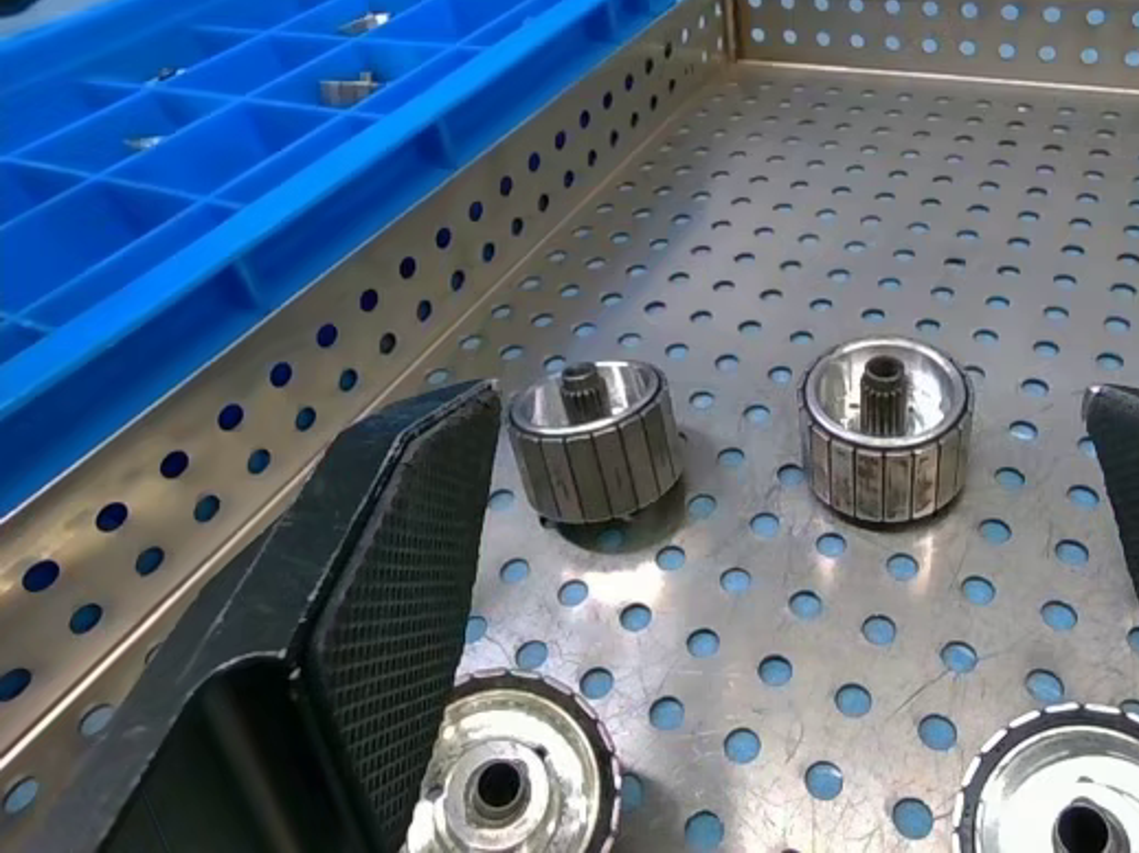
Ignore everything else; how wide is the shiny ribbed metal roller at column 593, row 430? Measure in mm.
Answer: About 35 mm across.
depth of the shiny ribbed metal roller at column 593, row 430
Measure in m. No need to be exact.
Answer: Depth: 0.18 m.
